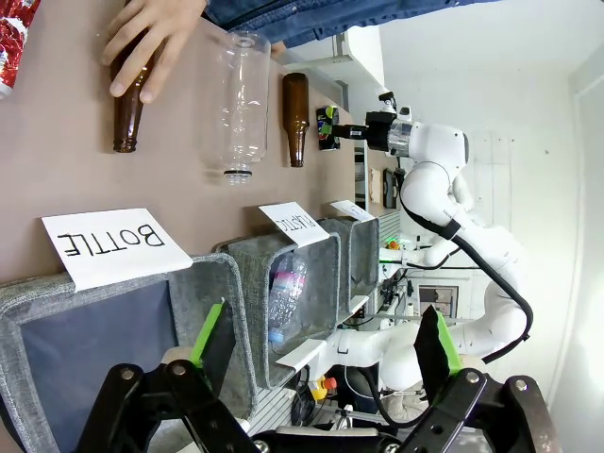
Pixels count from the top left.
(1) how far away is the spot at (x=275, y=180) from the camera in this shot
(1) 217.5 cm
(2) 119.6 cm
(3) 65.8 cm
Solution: 3
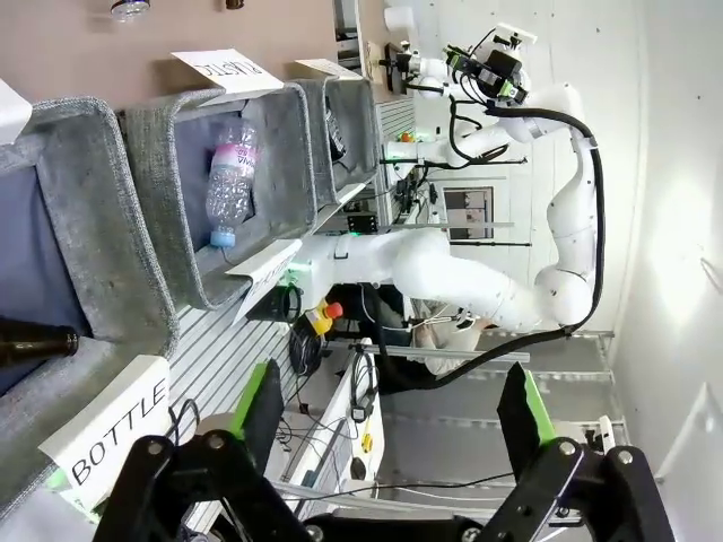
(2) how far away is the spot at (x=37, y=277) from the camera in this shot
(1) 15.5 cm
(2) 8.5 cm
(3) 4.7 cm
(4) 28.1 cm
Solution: 4
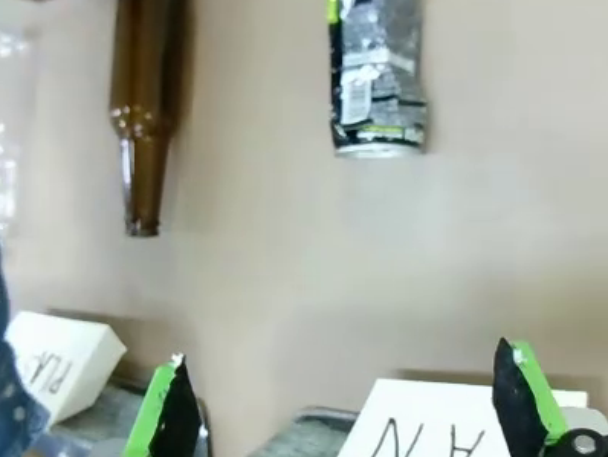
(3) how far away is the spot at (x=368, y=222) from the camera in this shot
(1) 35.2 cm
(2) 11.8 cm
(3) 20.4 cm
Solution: 1
